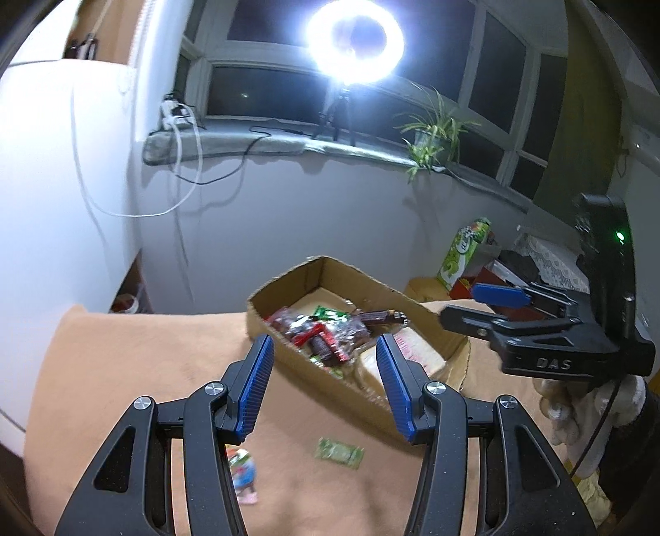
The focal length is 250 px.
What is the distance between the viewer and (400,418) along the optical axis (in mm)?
75

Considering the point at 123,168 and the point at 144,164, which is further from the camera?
the point at 144,164

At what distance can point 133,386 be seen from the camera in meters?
0.207

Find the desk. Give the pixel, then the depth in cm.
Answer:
(124, 363), 22.4 cm

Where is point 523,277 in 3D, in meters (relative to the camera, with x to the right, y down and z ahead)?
(0.854, 0.014, 0.849)

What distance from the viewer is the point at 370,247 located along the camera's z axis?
32.82 inches

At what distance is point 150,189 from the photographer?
529 mm

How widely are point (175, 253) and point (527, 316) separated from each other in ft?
3.815

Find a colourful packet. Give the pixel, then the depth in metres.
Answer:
(243, 474), 0.164 metres

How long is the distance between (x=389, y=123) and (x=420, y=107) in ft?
0.828

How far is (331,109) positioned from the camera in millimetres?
620

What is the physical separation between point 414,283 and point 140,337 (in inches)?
37.00

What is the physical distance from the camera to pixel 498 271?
2.667 feet

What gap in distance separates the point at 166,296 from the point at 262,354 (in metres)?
0.815

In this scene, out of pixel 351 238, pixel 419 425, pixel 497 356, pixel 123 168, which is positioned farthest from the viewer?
pixel 351 238

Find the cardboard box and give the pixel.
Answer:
[450,334]

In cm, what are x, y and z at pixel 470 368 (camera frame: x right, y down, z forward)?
(22.8, 14.9, 33.2)

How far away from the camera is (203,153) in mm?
519

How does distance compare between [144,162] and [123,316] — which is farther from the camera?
[144,162]

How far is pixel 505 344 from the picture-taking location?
0.105 meters

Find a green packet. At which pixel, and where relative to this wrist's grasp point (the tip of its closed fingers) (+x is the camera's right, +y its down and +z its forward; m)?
(339, 452), offset (0.015, 0.146, 0.079)
